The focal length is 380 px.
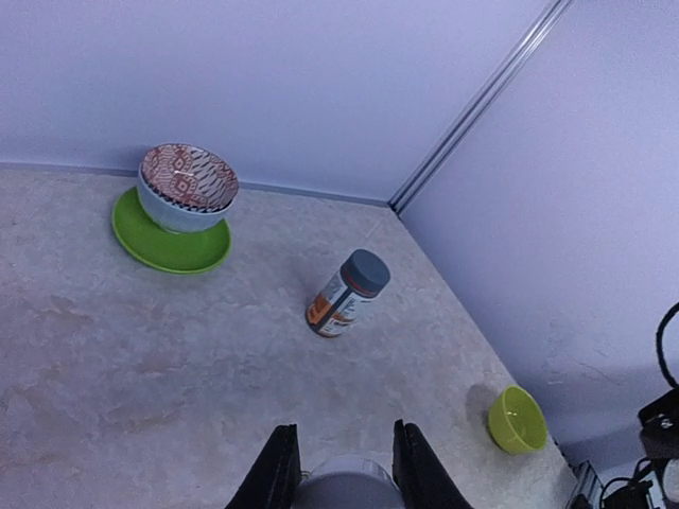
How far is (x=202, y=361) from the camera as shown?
336 mm

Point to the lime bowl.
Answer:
(518, 419)

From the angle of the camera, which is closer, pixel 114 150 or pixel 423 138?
pixel 114 150

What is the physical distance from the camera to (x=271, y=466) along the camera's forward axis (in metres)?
0.072

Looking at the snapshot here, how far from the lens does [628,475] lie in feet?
1.649

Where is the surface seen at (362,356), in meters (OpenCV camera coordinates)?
(0.027, 0.129, 0.463)

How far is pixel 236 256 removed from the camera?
46.3 centimetres

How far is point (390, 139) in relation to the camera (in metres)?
0.720

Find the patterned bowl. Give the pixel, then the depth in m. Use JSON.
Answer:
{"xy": [189, 186], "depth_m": 0.443}

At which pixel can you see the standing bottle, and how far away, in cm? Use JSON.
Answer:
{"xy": [342, 302], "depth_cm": 41.4}

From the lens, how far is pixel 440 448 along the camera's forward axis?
0.418 metres

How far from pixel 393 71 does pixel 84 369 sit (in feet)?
1.988

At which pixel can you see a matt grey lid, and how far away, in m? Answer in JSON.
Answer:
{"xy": [367, 271], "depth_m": 0.400}

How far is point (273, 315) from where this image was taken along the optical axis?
16.91 inches

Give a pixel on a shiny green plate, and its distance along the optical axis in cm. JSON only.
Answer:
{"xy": [170, 246], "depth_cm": 40.5}

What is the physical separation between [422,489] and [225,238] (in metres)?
0.425

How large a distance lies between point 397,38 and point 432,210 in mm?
428

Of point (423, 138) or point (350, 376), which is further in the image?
point (423, 138)

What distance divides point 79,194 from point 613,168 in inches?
33.53

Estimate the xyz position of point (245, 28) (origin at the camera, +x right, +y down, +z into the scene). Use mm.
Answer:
(-121, -288, 406)

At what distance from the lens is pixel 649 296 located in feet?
1.687

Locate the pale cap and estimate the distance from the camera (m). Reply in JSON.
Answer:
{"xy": [342, 483], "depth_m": 0.073}

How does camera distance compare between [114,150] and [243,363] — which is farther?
[114,150]
